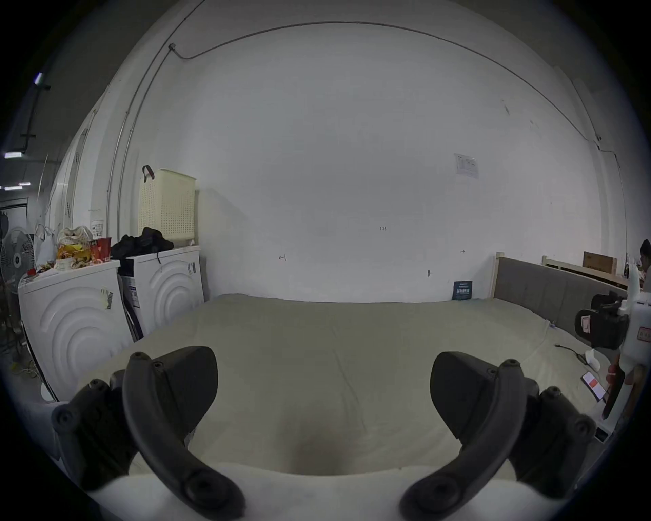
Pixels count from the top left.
Estimate how far from the lens the point at (371, 300) is. Use mm.

1225mm

From where this photo was taken, how far away is the point at (208, 146)? Use mm.

1163mm

Could you tell me how far apart the point at (371, 300) and the point at (189, 316) really are? Use mm.

1089mm

How far away from the viewer does the point at (245, 145) sit? Use mm.

1146mm

